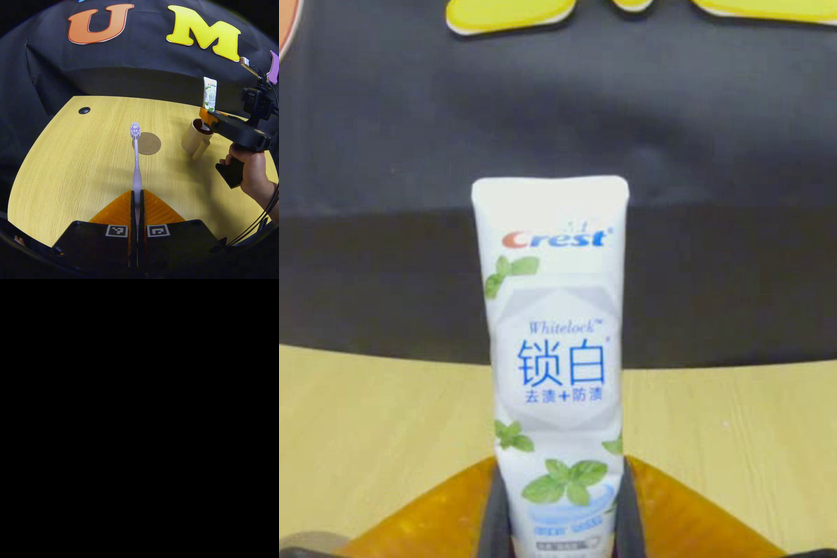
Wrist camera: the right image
[request] how far away is the toothpaste seen at 558,373 from the camera in this shot
I need it in inches. Number only.
[reply] 4
[request] Tell which is farther away: the spot at pixel 412,170 or the spot at pixel 611,85.
[reply] spot at pixel 412,170
[request] quick q: the spot at pixel 427,269 farther from cam than the spot at pixel 721,190? Return a boolean.
[reply] true
[request] What's the camera's distance to the spot at pixel 393,22? I need it in inches. Number only.
[reply] 14
[request] whether the spot at pixel 727,494 is farther from the viewer than the spot at pixel 583,363
Return a boolean.
[reply] true
[request] dist the spot at pixel 611,85 to the toothpaste seen at 558,373? I need it in inches. Number only.
[reply] 13
[request] distance from the spot at pixel 727,494 to the spot at pixel 583,363? I need it in inches. Number only.
[reply] 9
